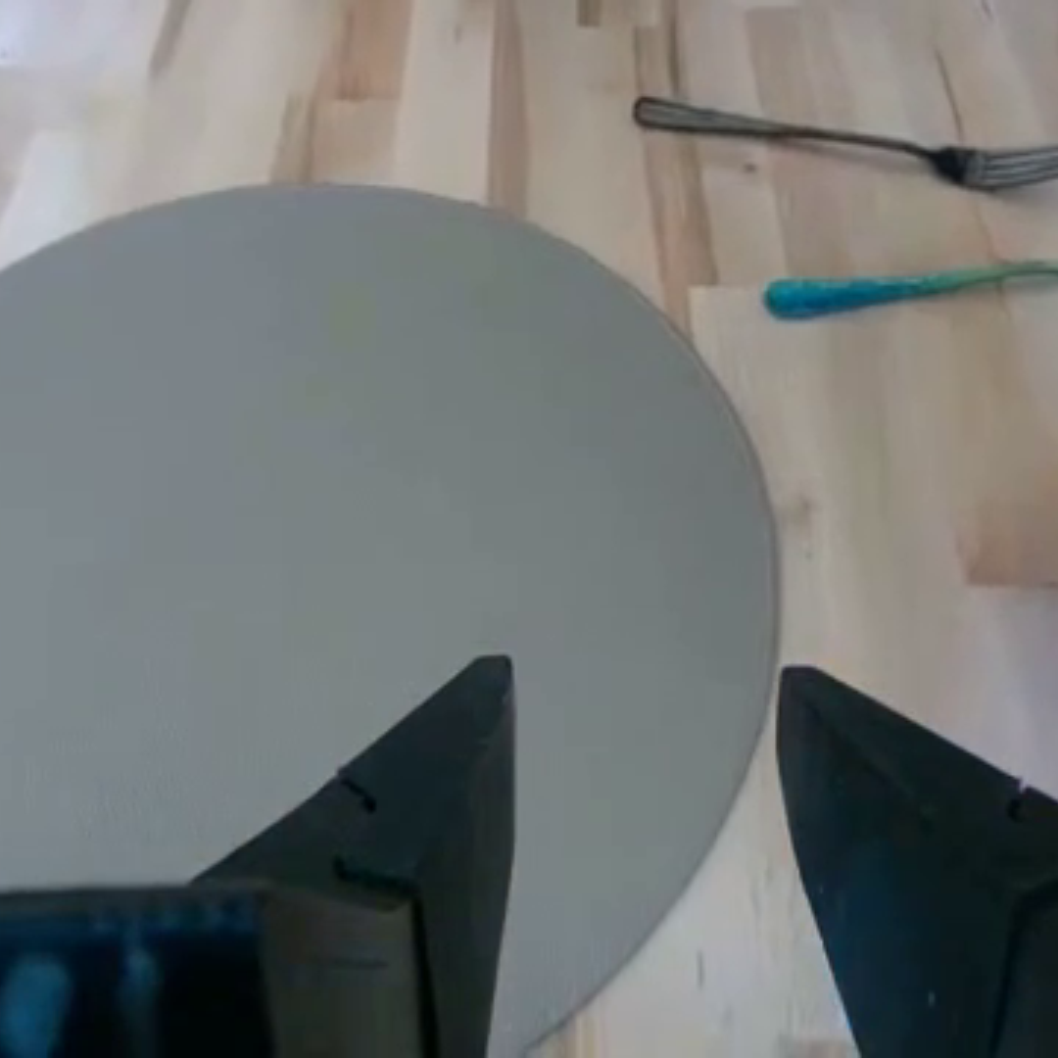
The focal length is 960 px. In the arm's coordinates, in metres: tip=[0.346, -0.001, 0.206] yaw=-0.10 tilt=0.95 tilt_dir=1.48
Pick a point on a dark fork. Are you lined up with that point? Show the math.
Dark fork: at (991, 171)
Spot straight below the gripper: (622, 992)
Offset right in the image ~ 0.177 m
Offset up in the image ~ 0.335 m
Image right, in the arm's axes = (cos(yaw), sin(yaw)) = (cos(-0.10), sin(-0.10)) = (0.995, -0.100)
Image up, in the arm's axes = (-sin(yaw), cos(yaw)) = (0.100, 0.995)
Move = offset right * image right + offset up * image up = 0.177 * (0.995, -0.100) + 0.335 * (0.100, 0.995) = (0.210, 0.316) m
New position = tip + move = (0.346, -0.001) + (0.210, 0.316) = (0.556, 0.315) m
Distance to move = sqrt(0.210**2 + 0.316**2) = 0.379 m
Lined up (within 0.02 m)? 0.379 >= 0.02, so no
